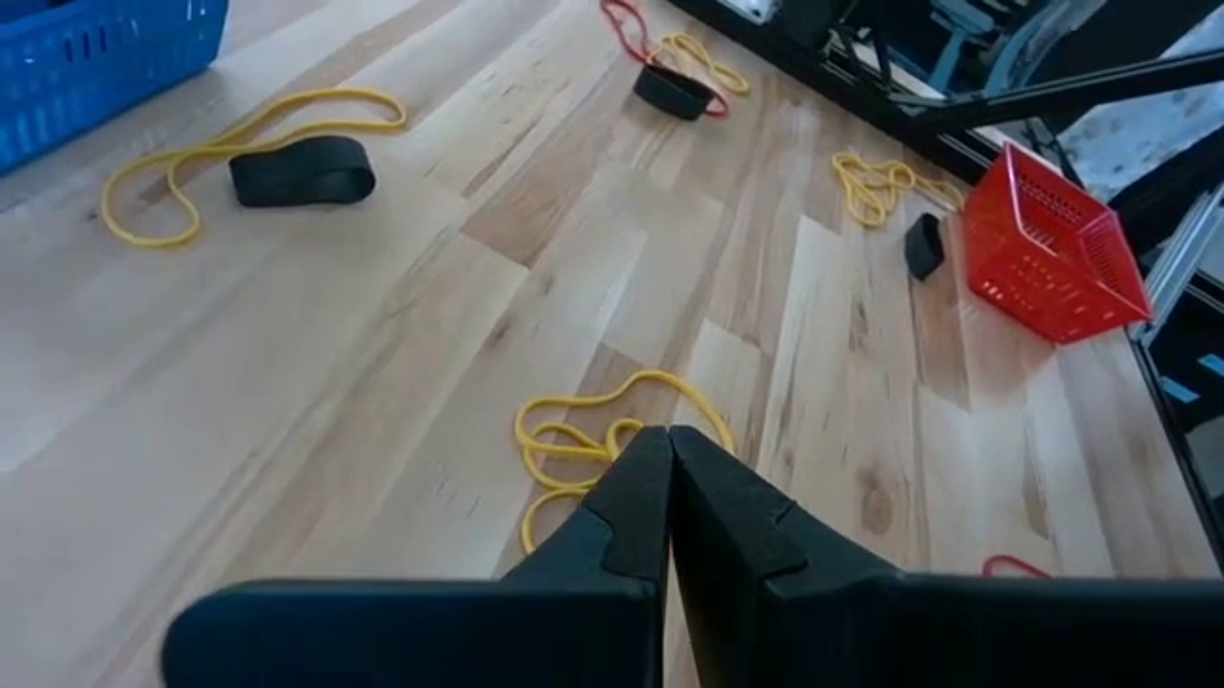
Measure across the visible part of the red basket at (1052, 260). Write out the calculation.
Physical size ≈ 15.4 cm
Edge pixels: (967, 199), (1142, 319)
Size in the image = sqrt((1142 - 967)^2 + (319 - 199)^2) = 212 px
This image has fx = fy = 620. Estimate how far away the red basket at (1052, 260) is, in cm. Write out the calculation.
Distance from the camera = focal length * physical size / size in the image = 620 * 15.4 / 212 = 45.0 cm
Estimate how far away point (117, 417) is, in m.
0.189
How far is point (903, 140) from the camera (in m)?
0.564
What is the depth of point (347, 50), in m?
0.333
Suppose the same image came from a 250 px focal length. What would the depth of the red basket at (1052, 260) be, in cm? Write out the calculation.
Distance from the camera = focal length * physical size / size in the image = 250 * 15.4 / 212 = 18.2 cm
